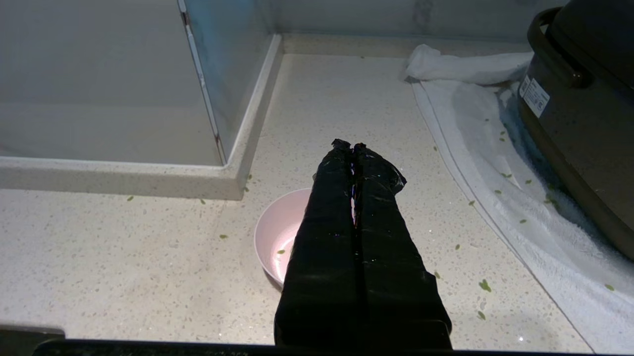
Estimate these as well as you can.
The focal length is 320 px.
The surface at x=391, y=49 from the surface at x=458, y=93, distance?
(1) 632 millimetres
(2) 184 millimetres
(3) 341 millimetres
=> (2) 184 millimetres
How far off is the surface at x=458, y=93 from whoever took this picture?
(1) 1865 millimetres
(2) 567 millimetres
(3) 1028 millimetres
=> (2) 567 millimetres
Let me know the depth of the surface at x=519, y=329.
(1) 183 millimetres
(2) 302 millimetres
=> (2) 302 millimetres
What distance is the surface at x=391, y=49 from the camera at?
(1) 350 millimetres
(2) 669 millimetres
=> (2) 669 millimetres
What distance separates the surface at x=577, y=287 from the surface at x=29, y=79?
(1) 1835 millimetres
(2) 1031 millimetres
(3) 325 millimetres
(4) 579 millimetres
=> (4) 579 millimetres
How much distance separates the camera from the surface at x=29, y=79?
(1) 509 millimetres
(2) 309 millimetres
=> (2) 309 millimetres
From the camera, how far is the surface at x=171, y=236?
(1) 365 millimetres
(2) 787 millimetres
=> (1) 365 millimetres
